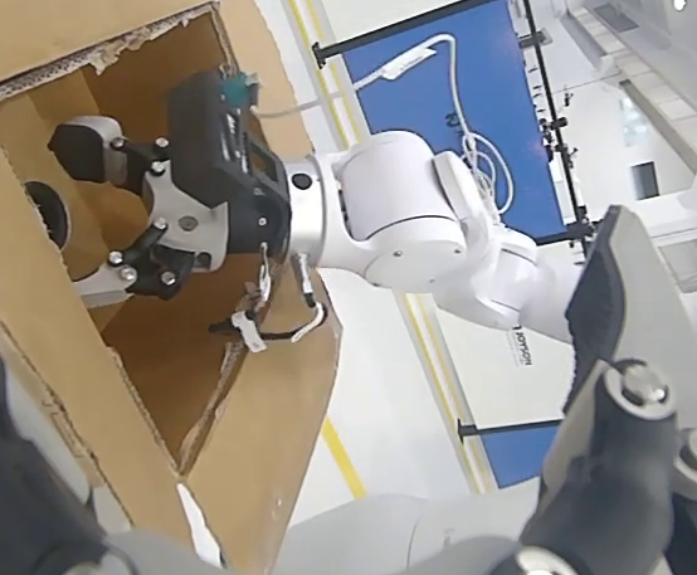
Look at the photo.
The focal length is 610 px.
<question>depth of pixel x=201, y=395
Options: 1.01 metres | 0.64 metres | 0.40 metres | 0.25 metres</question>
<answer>0.40 metres</answer>
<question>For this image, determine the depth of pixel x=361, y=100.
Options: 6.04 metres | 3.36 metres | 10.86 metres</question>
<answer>3.36 metres</answer>
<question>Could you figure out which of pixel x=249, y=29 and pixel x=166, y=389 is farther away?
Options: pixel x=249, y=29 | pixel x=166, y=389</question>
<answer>pixel x=249, y=29</answer>
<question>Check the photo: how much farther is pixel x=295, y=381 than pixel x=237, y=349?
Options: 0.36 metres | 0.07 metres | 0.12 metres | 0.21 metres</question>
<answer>0.07 metres</answer>
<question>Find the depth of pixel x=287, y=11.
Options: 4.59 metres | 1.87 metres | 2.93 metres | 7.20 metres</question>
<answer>2.93 metres</answer>
